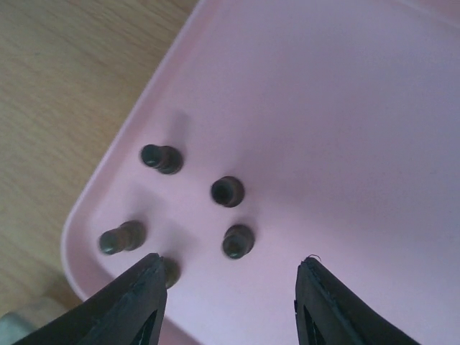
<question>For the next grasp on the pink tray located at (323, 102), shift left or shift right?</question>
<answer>right</answer>
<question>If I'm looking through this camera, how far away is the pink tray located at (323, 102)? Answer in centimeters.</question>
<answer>14.3</answer>
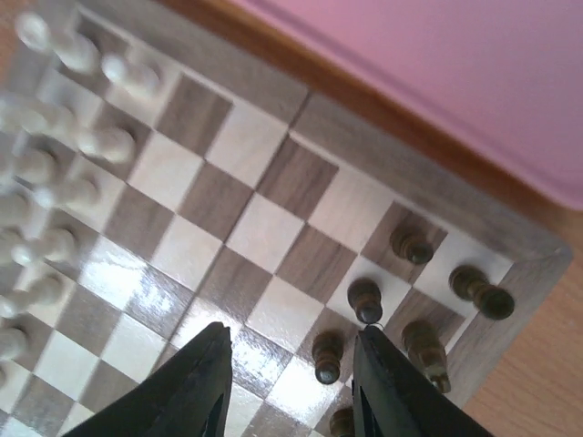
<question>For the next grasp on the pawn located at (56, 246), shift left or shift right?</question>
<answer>left</answer>
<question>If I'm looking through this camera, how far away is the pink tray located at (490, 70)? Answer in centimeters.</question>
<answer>17.7</answer>
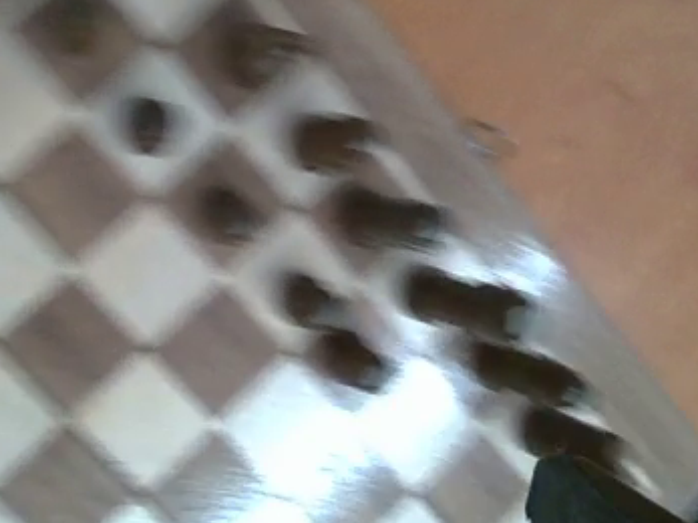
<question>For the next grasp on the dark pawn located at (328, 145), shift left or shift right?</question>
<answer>right</answer>
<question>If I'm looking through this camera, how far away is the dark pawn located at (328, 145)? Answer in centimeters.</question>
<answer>20.5</answer>
